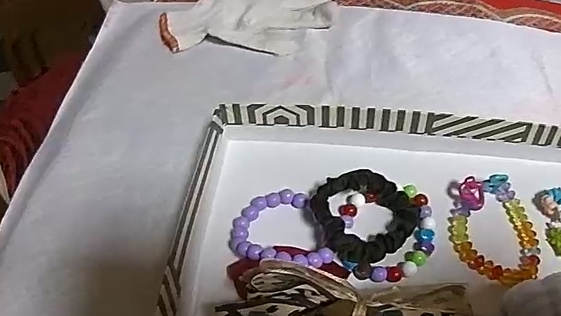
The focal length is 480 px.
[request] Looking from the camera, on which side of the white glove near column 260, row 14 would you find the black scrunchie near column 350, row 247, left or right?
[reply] Right.
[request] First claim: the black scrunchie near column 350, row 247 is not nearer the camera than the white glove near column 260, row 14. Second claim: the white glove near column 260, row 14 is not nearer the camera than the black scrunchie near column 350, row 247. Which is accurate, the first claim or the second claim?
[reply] The second claim.
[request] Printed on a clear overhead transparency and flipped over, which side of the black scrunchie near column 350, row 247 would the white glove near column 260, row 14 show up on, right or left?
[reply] Right.
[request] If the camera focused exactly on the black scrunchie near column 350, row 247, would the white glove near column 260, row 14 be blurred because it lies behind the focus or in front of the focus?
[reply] Behind the focus.
